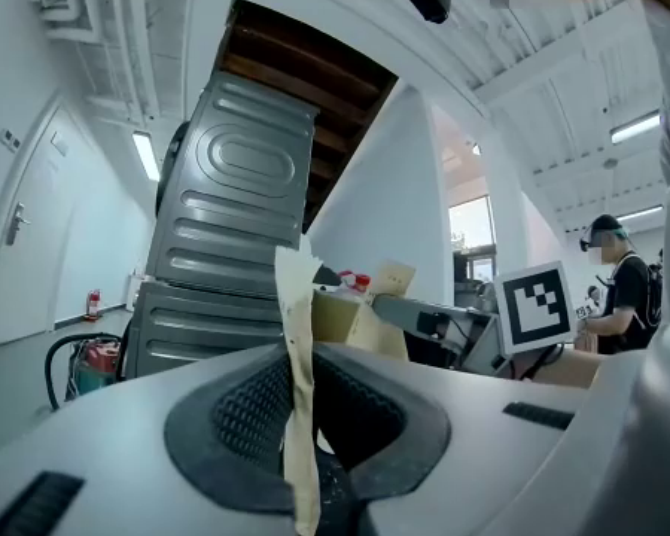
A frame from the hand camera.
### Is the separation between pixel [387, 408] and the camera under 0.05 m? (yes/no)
no

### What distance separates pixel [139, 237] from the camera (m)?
about 3.132 m

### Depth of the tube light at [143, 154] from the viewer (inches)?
about 73.3 in

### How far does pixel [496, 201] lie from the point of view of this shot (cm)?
about 170.2 cm

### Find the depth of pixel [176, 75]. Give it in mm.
about 1202 mm

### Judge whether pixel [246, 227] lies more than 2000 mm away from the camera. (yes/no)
no

